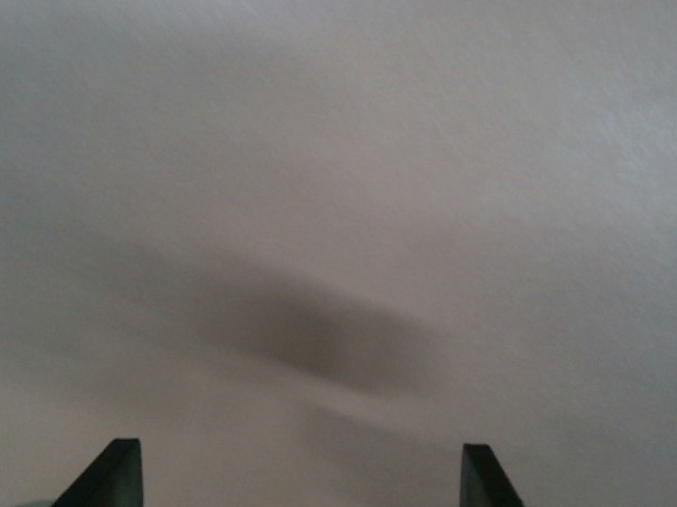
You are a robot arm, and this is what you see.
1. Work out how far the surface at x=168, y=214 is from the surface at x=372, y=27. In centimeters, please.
About 9.6 centimeters, straight-line.
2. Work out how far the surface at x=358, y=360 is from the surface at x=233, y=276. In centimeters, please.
About 5.6 centimeters, straight-line.
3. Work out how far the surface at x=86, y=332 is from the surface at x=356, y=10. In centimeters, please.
About 15.7 centimeters, straight-line.
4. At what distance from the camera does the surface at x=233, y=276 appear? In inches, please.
About 7.9 inches.
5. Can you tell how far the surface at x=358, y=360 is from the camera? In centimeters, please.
20.5 centimeters, roughly.
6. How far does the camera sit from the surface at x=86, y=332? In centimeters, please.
21.3 centimeters or so.
